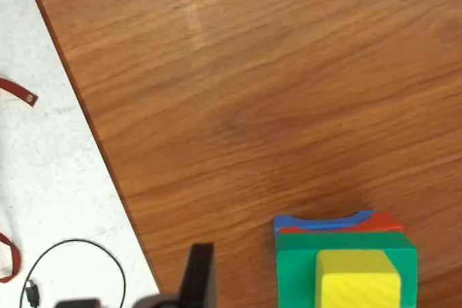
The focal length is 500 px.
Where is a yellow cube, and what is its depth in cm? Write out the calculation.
Pixel: (356, 272)
Endpoints: (316, 298), (400, 298)
Size in pixels = 400 - 316 = 84 px
Actual size: about 3.1 cm
Distance = focal length * actual size / size in pixels = 500 * 3.1 / 84 = 18.5 cm
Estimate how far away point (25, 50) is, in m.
1.02
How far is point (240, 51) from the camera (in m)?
0.28
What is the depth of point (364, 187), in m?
0.29
